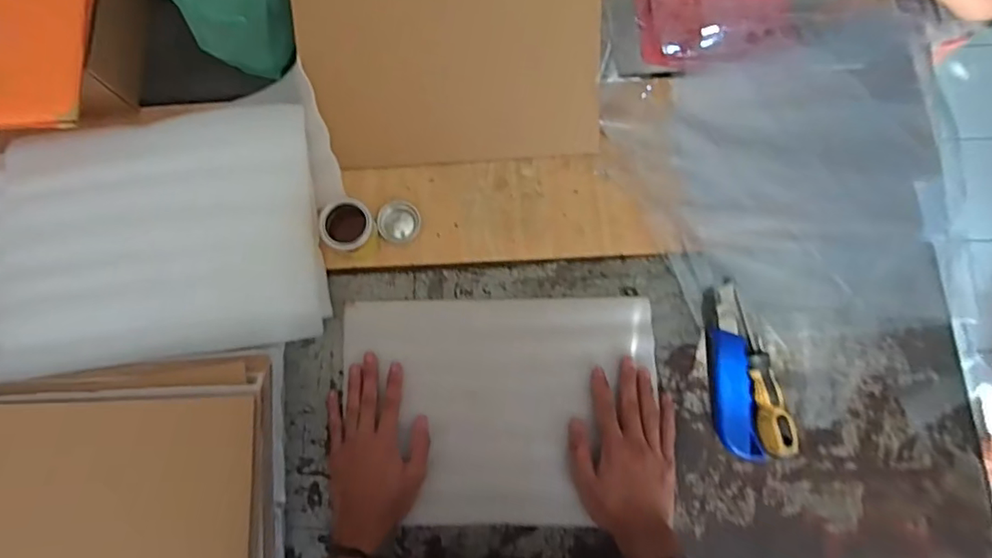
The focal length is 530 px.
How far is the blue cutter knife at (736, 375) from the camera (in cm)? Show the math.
Edge pixels: (715, 289), (739, 459)
Real span parallel to the image plane ≈ 18.2 cm
Apparent span = sqrt((739 - 715)^2 + (459 - 289)^2) = 172 px
Depth = focal length * real span / apparent span = 530 * 18.2 / 172 = 56.1 cm
